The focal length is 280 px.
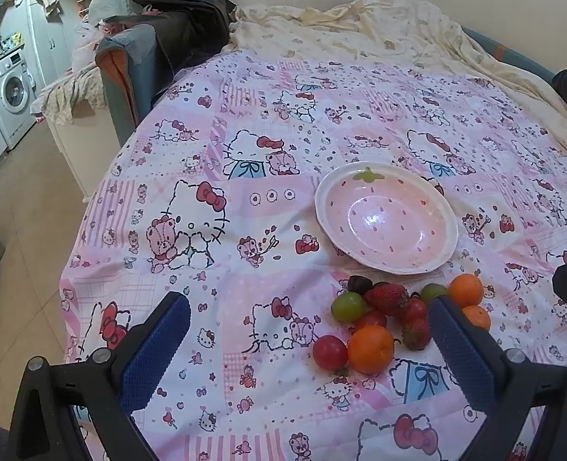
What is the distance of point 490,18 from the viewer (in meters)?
0.821

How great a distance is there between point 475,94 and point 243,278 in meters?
0.910

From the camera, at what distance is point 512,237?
1.054ft

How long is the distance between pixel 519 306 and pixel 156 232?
0.455m

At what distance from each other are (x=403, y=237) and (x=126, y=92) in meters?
0.534

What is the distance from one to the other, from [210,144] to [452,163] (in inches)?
16.38

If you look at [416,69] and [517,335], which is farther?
[416,69]

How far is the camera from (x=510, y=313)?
0.245 m

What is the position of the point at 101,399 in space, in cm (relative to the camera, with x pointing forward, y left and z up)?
(5.0, 4.7, -4.3)

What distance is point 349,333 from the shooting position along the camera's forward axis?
0.258m

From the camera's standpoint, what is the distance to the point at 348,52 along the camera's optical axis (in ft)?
2.900

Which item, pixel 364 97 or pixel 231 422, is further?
pixel 364 97

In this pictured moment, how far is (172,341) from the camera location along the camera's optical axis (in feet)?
0.308

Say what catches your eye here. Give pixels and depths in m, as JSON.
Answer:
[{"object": "plate", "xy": [386, 224], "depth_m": 0.362}]

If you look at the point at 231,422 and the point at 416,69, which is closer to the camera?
the point at 231,422

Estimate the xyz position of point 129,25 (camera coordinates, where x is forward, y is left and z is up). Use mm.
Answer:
(491, 415, 510)

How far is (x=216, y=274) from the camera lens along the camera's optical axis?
0.278m

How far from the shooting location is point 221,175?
0.376 meters
